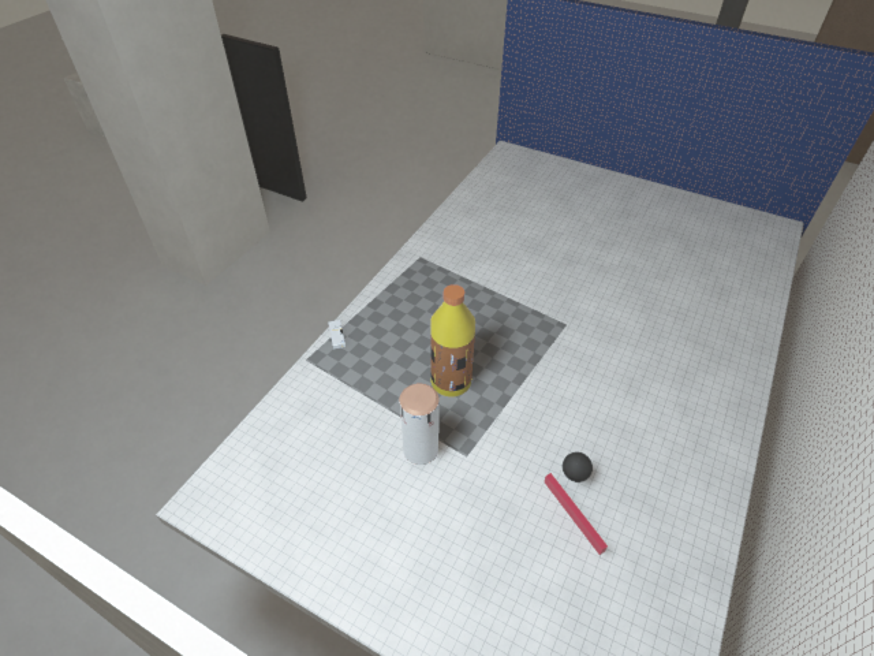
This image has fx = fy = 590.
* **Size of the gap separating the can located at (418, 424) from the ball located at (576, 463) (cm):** 18.1 centimeters
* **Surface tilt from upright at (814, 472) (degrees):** 0°
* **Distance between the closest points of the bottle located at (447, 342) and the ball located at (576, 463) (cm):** 19.3 centimeters
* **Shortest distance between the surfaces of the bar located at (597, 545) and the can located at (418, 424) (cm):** 15.9 centimeters
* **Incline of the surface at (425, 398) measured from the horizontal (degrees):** 0°
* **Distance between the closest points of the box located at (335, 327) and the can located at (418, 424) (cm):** 22.0 centimeters
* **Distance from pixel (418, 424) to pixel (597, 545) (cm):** 28.4 centimeters
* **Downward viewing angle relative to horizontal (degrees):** 47°
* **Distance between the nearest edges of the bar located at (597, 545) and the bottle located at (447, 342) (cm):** 19.3 centimeters
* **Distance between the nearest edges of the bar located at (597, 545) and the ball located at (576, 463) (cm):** 1.6 centimeters
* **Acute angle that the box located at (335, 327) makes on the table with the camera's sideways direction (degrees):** 75°
